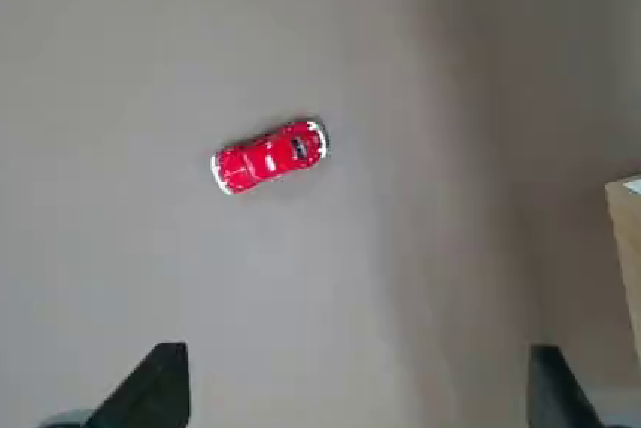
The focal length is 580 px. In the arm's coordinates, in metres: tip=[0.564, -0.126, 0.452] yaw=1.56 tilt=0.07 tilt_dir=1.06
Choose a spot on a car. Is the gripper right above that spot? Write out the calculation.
Car: at (295, 146)
Going straight down, the gripper lands at: (364, 144)
Offset right in the image ~ -0.067 m
Offset up in the image ~ 0.001 m
Image right, in the arm's axes = (cos(yaw), sin(yaw)) = (cos(1.56), sin(1.56)) = (0.011, 1.000)
Image up, in the arm's axes = (-sin(yaw), cos(yaw)) = (-1.000, 0.011)
Move = offset right * image right + offset up * image up = -0.067 * (0.011, 1.000) + 0.001 * (-1.000, 0.011) = (-0.002, -0.067) m
New position = tip + move = (0.564, -0.126) + (-0.002, -0.067) = (0.562, -0.193) m
Length of the move = sqrt((-0.002)**2 + (-0.067)**2) = 0.067 m
Lined up (within 0.02 m)? 0.067 >= 0.02, so no
